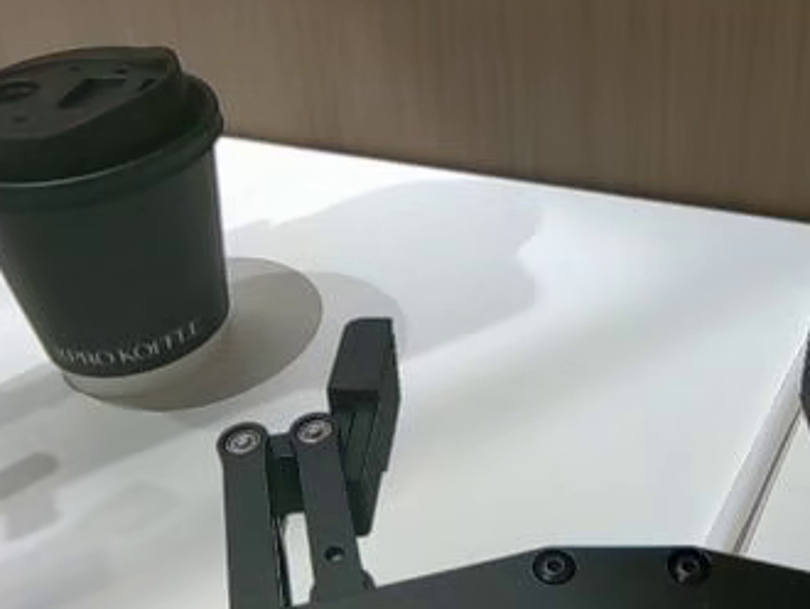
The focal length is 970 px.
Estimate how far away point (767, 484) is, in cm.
32.1
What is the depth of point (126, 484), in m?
0.314
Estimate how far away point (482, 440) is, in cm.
33.7
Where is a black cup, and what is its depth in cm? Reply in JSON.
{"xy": [74, 153], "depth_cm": 29.3}
